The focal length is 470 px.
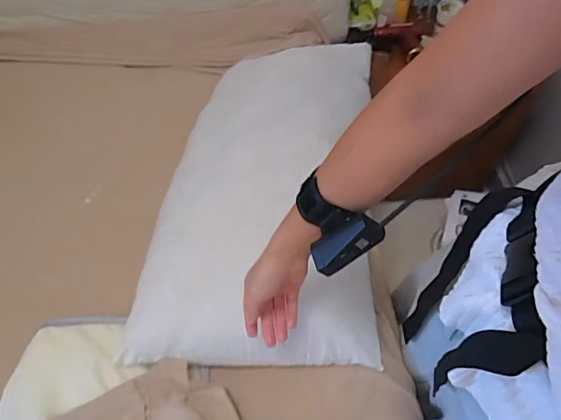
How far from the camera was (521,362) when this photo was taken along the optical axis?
12.40 inches

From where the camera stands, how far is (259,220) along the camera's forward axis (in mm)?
721

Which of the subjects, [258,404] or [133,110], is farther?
[133,110]

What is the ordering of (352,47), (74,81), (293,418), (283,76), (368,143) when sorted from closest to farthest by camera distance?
(368,143) < (293,418) < (283,76) < (352,47) < (74,81)

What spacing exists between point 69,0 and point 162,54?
240mm

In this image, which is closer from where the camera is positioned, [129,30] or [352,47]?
[352,47]

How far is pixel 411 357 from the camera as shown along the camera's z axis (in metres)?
0.711

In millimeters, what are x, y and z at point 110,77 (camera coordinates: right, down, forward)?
(-411, -324, 1178)

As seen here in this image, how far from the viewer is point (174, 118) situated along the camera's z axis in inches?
47.69

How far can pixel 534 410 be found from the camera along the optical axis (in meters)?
0.321

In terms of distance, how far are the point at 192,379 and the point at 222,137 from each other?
1.264 ft

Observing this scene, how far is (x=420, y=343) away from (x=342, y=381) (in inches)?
5.30

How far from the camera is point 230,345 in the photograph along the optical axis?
68.7 centimetres

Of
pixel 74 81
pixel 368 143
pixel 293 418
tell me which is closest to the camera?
pixel 368 143

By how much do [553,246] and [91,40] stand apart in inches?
46.23

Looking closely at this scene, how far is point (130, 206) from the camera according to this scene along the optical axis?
3.188ft

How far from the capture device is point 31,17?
3.799 feet

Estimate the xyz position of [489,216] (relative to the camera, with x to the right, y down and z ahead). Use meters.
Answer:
(0.187, 0.006, 0.406)

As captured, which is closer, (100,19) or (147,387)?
(147,387)

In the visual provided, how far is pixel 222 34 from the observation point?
1193 millimetres

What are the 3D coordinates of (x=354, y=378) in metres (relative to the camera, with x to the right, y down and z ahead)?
(0.112, 0.255, 0.703)

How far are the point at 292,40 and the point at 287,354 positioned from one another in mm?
830

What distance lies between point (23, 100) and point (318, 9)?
74.4cm
